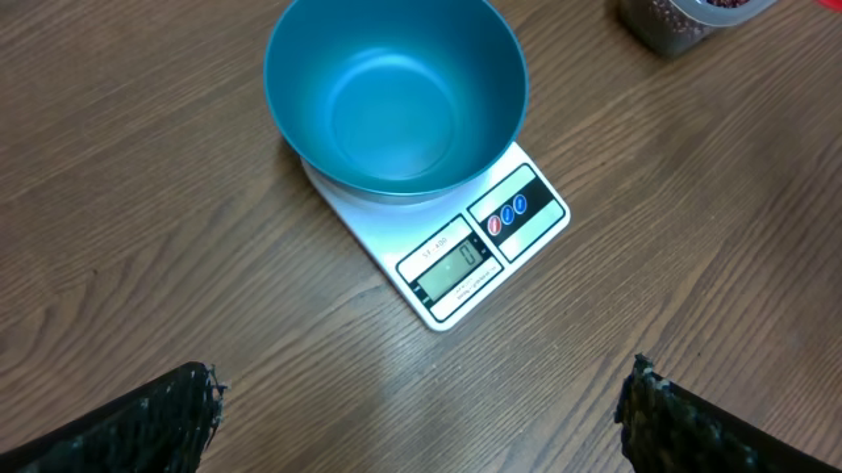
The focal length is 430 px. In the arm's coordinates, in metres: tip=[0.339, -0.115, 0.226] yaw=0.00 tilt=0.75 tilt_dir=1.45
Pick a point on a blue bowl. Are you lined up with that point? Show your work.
Blue bowl: pixel (396, 76)
Spot straight below the gripper: (386, 372)
Error right in the picture ~ 0.000 m
Error up in the picture ~ 0.222 m
Picture right, in the arm's axes = (cos(yaw), sin(yaw)) = (cos(0.00), sin(0.00)) = (1.000, 0.000)
Picture up, in the arm's axes = (-sin(yaw), cos(yaw)) = (0.000, 1.000)
Move = error right * picture right + error up * picture up = 0.000 * (1.000, 0.000) + 0.222 * (0.000, 1.000) = (0.000, 0.222) m
Target = tip + move = (0.339, -0.115) + (0.000, 0.222) = (0.339, 0.107) m
Distance to move = sqrt(0.000**2 + 0.222**2) = 0.222 m
Lined up (within 0.02 m)? 0.222 >= 0.02, so no
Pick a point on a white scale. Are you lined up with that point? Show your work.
White scale: pixel (449, 243)
Spot straight below the gripper: (386, 372)
Error right in the picture ~ 0.044 m
Error up in the picture ~ 0.094 m
Picture right, in the arm's axes = (cos(yaw), sin(yaw)) = (cos(0.00), sin(0.00)) = (1.000, 0.000)
Picture up, in the arm's axes = (-sin(yaw), cos(yaw)) = (0.000, 1.000)
Move = error right * picture right + error up * picture up = 0.044 * (1.000, 0.000) + 0.094 * (0.000, 1.000) = (0.044, 0.094) m
Target = tip + move = (0.339, -0.115) + (0.044, 0.094) = (0.383, -0.021) m
Distance to move = sqrt(0.044**2 + 0.094**2) = 0.104 m
Lined up (within 0.02 m)? 0.104 >= 0.02, so no
